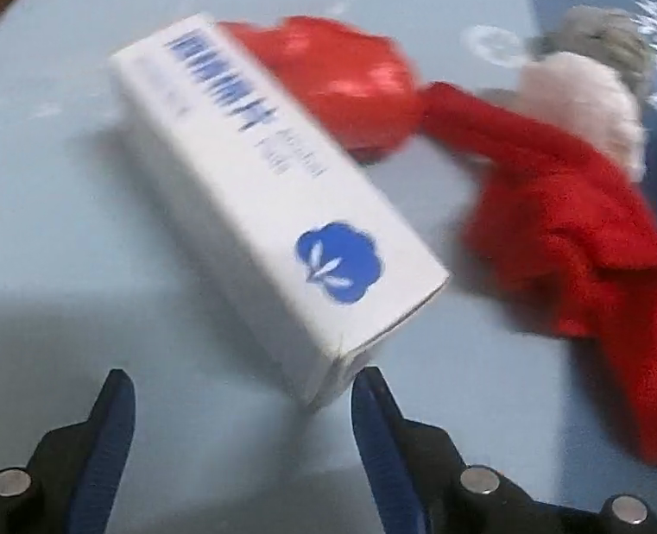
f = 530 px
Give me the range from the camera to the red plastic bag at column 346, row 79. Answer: 6.2 inches
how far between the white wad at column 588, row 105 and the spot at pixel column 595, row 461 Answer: 4.6 inches
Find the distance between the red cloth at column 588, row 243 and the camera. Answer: 5.7 inches
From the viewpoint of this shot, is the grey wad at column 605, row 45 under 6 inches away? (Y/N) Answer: N
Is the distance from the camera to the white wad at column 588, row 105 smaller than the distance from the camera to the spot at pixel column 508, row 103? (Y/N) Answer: Y
